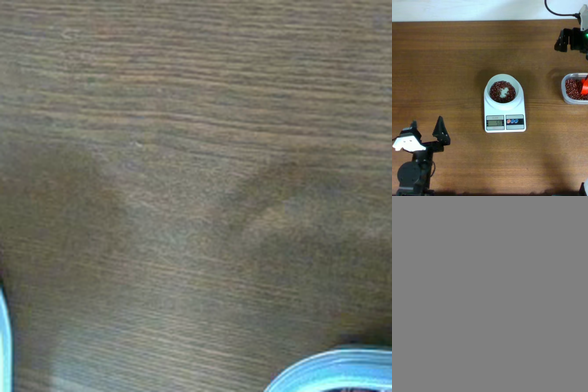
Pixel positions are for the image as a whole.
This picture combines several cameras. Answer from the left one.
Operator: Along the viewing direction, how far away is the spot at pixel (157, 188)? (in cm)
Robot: ~29.0 cm
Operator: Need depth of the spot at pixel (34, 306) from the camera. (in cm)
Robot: ~31.6 cm
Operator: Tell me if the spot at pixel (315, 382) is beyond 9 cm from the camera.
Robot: yes
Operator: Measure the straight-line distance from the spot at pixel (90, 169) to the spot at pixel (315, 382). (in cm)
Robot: ~15.5 cm
